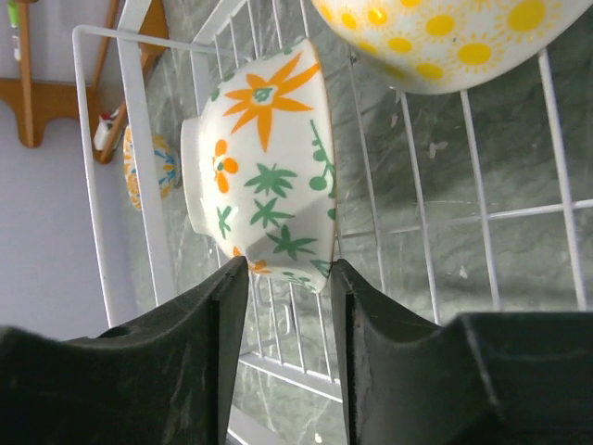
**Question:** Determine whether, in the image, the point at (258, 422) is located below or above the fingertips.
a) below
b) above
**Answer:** a) below

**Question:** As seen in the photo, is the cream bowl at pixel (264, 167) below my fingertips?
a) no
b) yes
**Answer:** a) no

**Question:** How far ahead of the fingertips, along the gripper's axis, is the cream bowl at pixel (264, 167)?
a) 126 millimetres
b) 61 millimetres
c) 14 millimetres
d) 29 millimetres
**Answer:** c) 14 millimetres

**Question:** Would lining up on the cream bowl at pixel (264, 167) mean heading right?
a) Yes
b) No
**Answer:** b) No

